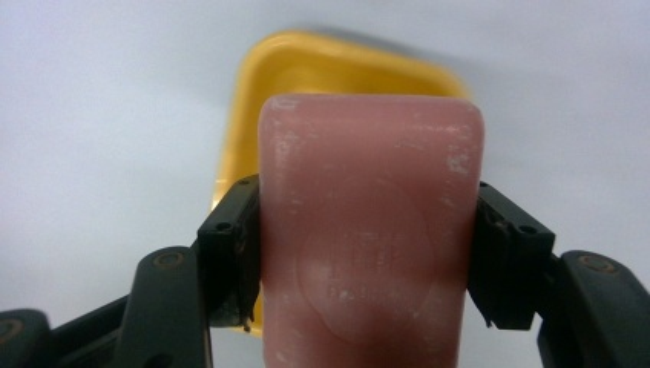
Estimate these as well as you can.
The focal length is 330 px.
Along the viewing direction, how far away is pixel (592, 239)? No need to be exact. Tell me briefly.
Depth: 17 centimeters.
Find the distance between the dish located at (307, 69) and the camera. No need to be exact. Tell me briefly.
14 centimeters.
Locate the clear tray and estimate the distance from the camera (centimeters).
I can't see the clear tray here.
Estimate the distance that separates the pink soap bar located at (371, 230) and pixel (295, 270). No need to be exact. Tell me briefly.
Straight line: 2 centimeters.
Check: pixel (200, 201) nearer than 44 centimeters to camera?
Yes.
